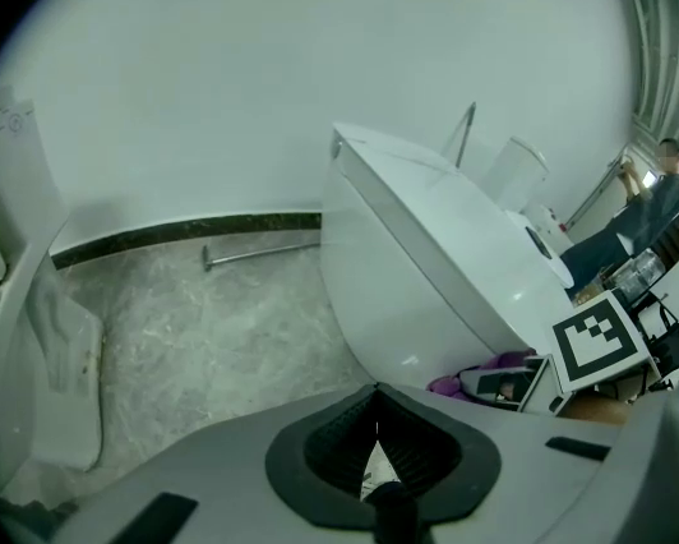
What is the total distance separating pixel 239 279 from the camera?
70.0 cm

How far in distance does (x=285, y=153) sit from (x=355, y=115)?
0.295 m

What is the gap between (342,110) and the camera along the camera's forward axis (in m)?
0.599

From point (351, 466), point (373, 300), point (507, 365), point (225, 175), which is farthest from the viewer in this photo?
point (225, 175)

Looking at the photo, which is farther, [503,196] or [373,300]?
[503,196]

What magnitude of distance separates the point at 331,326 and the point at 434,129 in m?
0.952

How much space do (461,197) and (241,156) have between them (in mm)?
721

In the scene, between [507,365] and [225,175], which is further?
[225,175]

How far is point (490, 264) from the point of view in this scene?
219 mm

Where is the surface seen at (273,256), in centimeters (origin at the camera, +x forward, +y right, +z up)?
(80.6, -27.5, 6.8)

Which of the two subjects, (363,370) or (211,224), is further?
(211,224)

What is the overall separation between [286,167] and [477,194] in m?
0.673

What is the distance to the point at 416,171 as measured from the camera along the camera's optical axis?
363 millimetres

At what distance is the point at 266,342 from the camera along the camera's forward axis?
570 mm

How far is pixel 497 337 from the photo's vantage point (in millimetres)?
166

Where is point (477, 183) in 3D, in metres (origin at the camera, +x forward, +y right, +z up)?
(0.999, 0.861, 0.594)

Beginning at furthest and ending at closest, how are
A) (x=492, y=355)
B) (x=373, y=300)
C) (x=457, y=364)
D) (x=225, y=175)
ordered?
(x=225, y=175)
(x=373, y=300)
(x=457, y=364)
(x=492, y=355)

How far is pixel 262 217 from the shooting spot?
0.839 m

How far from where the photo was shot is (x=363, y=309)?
0.444 meters

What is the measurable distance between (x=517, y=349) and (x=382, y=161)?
0.373m

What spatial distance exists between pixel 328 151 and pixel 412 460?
86.3cm

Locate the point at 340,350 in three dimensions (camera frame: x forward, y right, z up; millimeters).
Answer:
(596, -2, -253)

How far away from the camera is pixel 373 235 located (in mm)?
338
